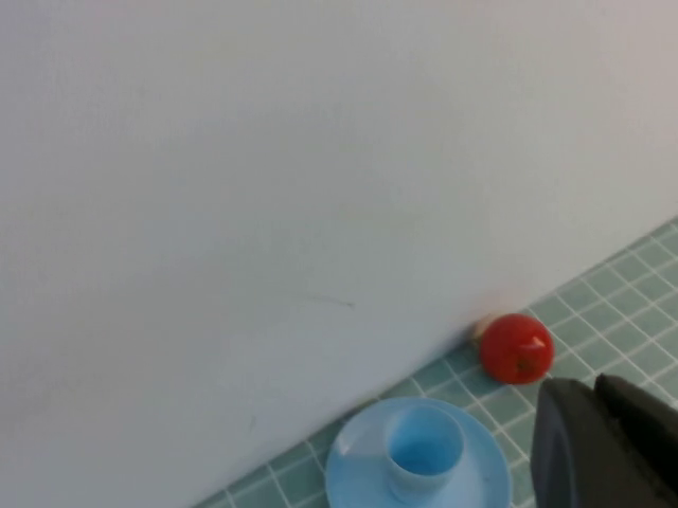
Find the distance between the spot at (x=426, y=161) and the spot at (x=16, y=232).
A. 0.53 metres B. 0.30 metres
B
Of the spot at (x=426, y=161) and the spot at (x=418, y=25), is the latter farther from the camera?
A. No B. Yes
A
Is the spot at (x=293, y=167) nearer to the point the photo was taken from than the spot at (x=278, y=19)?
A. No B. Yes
A
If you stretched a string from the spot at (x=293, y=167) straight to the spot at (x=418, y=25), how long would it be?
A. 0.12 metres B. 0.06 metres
A
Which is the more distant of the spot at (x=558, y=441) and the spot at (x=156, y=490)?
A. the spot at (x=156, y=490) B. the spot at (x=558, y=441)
A
